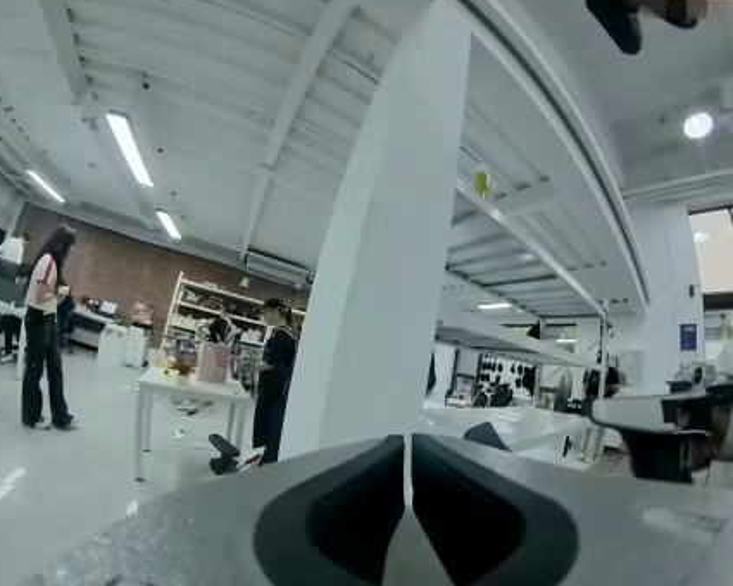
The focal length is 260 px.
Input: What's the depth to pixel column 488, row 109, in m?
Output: Around 1.171 meters.
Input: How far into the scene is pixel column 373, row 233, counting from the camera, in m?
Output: It's about 0.477 meters away.
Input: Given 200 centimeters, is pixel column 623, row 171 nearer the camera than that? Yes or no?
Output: no
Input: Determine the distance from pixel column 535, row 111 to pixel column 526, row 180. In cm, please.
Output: Around 94.4 centimeters, point to point.
